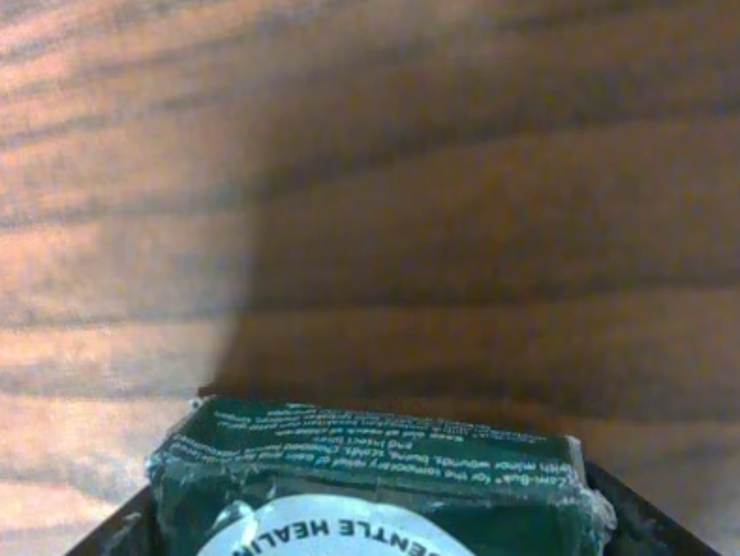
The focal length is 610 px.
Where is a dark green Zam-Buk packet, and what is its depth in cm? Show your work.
Position in the image: (389, 532)
Edges: (160, 525), (613, 525)
Size in pixels = 613 - 160 = 453 px
Actual size ≈ 5.8 cm
Distance = focal length · actual size / size in pixels = 610 · 5.8 / 453 = 7.8 cm
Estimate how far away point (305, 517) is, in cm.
7.6
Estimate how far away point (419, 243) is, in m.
0.096
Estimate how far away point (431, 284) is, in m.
0.096
